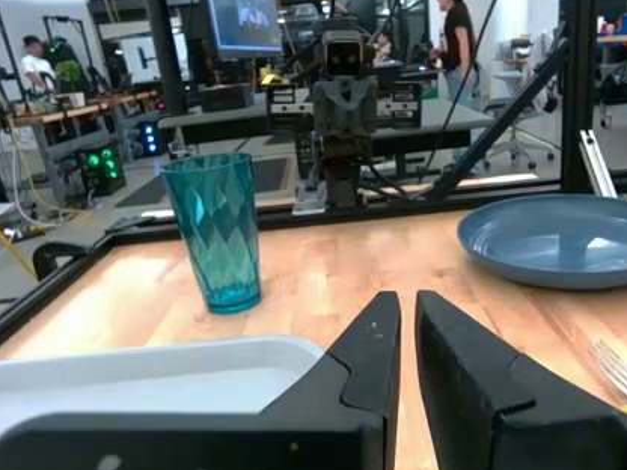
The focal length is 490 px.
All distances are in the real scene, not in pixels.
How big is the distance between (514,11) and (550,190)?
535.8 centimetres

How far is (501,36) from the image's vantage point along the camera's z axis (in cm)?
530.7

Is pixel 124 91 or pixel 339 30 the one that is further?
pixel 124 91

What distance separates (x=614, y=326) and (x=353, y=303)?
0.25 m

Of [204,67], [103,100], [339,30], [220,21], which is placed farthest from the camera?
[103,100]

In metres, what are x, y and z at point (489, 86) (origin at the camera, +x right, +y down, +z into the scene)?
(1.887, -1.597, 5.074)

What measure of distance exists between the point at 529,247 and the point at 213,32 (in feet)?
2.66

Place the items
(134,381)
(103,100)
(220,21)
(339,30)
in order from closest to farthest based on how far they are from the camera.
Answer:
(134,381)
(339,30)
(220,21)
(103,100)

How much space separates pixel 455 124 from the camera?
1.12m

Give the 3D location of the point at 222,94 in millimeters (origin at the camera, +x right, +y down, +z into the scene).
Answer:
(-217, -339, 1201)

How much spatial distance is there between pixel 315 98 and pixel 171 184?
0.622ft

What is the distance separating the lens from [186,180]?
1.556 ft

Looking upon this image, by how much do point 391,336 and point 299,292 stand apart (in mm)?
475

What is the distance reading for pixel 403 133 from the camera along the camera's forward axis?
1.14 m

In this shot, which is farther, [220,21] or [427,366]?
[220,21]

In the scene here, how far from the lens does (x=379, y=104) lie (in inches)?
22.89

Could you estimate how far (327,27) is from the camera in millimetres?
620

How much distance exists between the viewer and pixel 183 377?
1.410 ft

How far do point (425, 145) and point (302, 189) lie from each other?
1.388 feet

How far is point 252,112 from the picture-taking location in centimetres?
116.3

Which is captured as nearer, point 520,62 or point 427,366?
point 427,366

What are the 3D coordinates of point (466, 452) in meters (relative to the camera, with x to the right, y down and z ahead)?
(0.023, 0.033, 0.071)

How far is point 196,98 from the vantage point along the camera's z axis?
1242 mm
